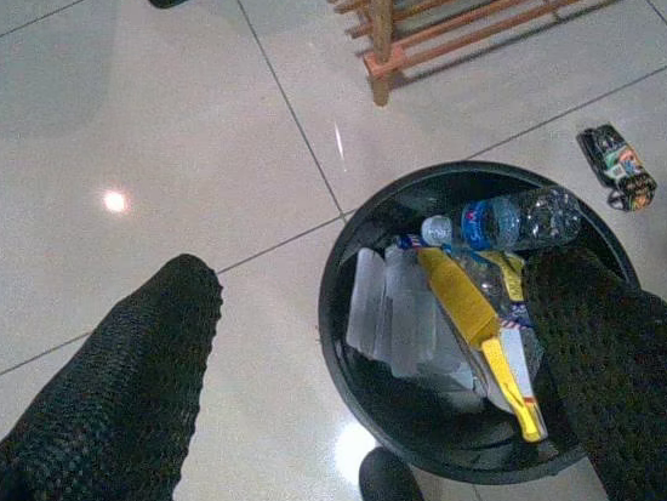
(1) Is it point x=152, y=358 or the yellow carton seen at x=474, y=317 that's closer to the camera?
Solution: point x=152, y=358
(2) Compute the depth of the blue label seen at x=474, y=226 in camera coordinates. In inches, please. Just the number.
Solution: 17.7
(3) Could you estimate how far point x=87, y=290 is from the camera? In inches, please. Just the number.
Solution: 27.6
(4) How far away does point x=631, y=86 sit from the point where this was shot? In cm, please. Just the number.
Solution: 69.0
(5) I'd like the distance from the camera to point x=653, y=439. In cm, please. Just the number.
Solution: 6.6
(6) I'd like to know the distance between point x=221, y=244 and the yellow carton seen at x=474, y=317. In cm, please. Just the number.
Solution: 39.5
